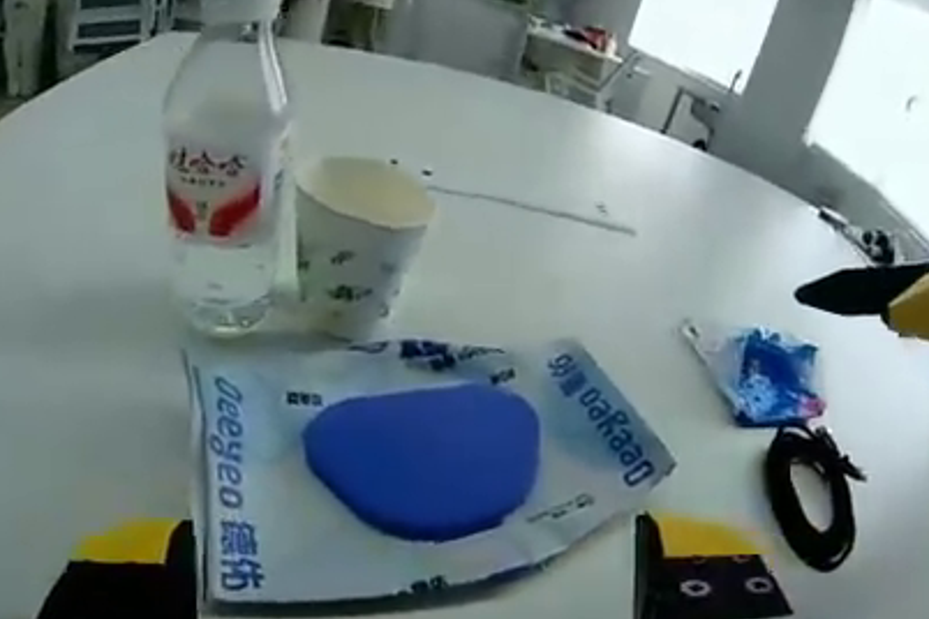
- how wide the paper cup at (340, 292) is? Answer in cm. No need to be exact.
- approx. 6 cm
